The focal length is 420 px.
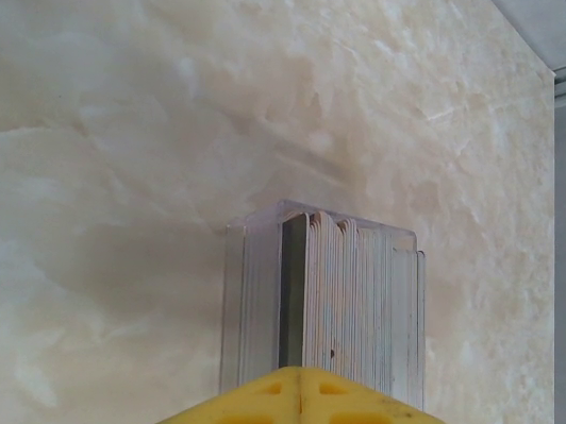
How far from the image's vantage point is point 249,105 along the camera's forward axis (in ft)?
0.665

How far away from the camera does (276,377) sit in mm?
83

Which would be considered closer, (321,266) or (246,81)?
(321,266)

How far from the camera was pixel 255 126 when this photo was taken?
204 millimetres

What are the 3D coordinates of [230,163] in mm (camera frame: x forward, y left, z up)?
(193, 24, 22)

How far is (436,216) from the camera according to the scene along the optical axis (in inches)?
11.73

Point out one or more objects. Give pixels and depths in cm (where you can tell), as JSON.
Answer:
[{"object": "clear plastic stand", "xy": [233, 311]}, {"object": "pale marbled worktop", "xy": [118, 130], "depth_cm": 16.3}]

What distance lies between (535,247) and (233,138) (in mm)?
357

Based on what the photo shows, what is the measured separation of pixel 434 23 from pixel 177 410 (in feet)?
1.040

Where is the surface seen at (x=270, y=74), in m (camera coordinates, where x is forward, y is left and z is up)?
(0.213, 0.006, 0.068)

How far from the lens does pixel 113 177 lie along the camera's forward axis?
160 mm

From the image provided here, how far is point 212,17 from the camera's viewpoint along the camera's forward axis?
0.638ft

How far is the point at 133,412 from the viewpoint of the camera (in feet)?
0.506

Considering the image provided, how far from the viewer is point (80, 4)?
15.9 centimetres

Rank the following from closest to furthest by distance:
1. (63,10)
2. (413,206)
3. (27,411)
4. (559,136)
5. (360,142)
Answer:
(27,411)
(63,10)
(360,142)
(413,206)
(559,136)

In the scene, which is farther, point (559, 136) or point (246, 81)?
point (559, 136)

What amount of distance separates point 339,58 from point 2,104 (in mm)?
173

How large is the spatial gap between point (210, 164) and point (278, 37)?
3.20 inches
